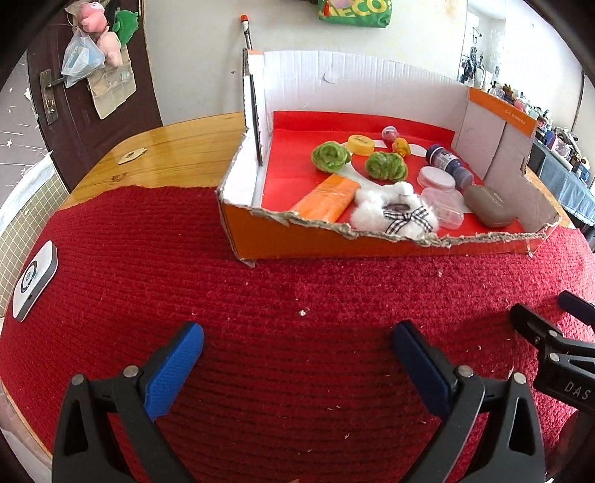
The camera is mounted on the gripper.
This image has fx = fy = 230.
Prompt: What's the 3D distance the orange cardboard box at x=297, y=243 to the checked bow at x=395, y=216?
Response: About 2.4 inches.

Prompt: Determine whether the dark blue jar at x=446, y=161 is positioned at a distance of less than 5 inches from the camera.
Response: No.

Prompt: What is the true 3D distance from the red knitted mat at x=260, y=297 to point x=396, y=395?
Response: About 3.4 inches.

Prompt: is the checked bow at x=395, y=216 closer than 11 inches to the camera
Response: Yes.

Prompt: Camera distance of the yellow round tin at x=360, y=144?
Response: About 8.1 inches.

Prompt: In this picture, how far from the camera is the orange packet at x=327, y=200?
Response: About 5.7 inches.

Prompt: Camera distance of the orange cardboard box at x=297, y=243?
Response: About 4.3 inches.

